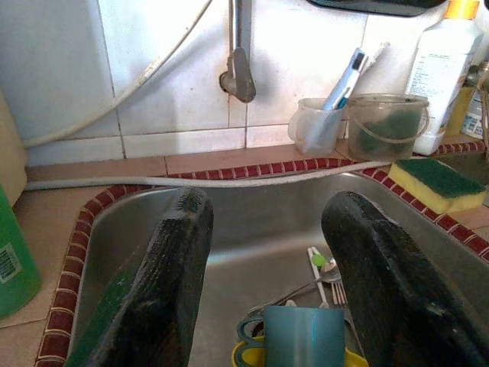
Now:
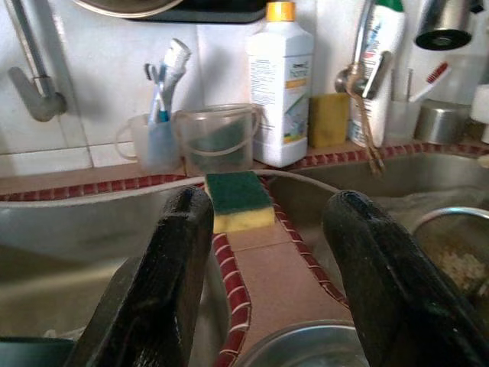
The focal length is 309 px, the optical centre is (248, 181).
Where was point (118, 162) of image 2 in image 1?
[269, 143]
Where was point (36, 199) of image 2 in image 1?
[220, 178]
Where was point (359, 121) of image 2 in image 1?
[478, 114]
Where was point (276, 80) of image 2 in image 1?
[451, 75]
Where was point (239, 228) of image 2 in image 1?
[457, 209]
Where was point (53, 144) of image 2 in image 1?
[217, 123]
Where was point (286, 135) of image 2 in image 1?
[441, 126]
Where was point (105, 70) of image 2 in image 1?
[283, 53]
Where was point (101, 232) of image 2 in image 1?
[266, 211]
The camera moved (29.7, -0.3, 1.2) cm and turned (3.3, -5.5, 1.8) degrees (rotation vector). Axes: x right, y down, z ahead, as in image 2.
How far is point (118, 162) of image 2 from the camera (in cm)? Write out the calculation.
Match in image 1: (269, 143)
Lens distortion: small
Without the rotation = (269, 143) rotated by (-3.3, 5.5, -1.8) degrees = (298, 160)
Parallax in x = 298 - 118 = 180 px
Pixels from centre = 298 - 248 = 50 px
Depth = (focal length * move right - pixels from centre * move ahead) / parallax = (309 * 29.7 - 50 * 1.2) / 180 = (9177.3 - 60) / 180 = 9117.3 / 180 = 50.7 cm
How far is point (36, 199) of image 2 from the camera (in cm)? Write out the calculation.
Match in image 1: (220, 178)
Lens distortion: small
Without the rotation = (220, 178) rotated by (-3.3, 5.5, -1.8) degrees = (250, 196)
Parallax in x = 250 - 36 = 214 px
Pixels from centre = 250 - 248 = 2 px
Depth = (focal length * move right - pixels from centre * move ahead) / parallax = (309 * 29.7 - 2 * 1.2) / 214 = (9177.3 - 2.4) / 214 = 9174.9 / 214 = 42.9 cm
